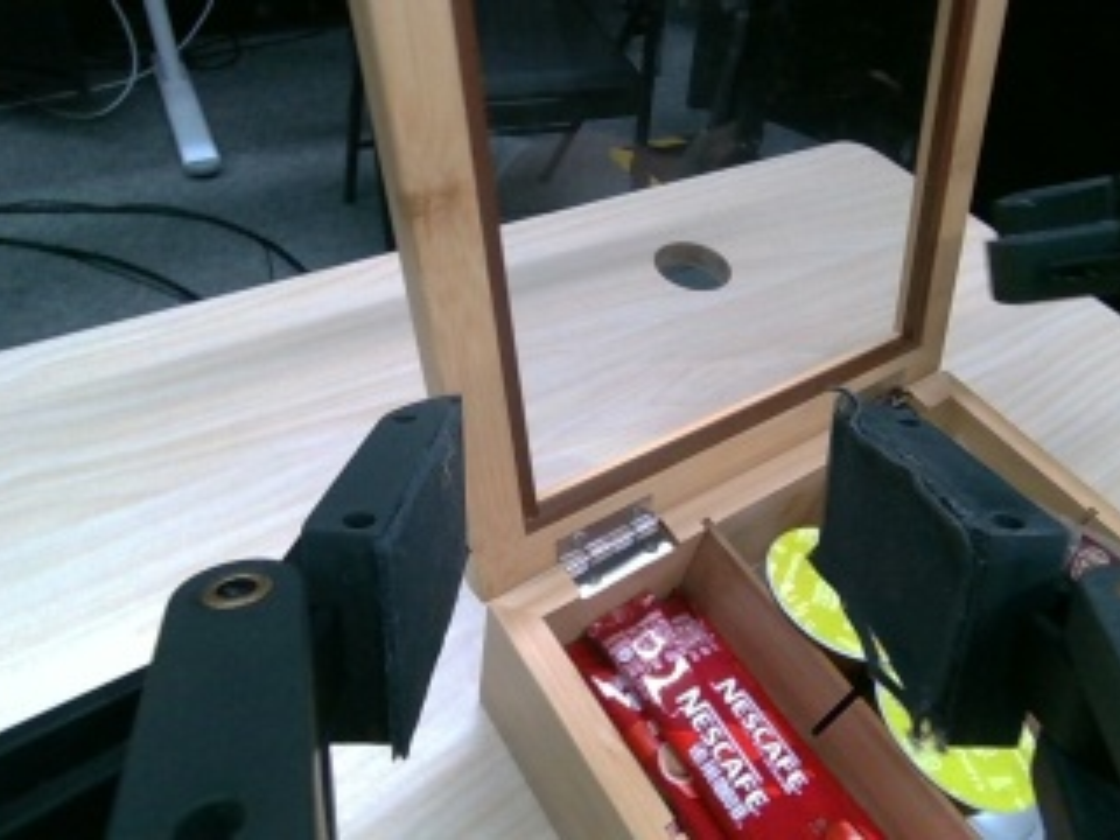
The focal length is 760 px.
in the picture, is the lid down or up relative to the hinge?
up
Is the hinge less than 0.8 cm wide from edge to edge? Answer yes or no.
no
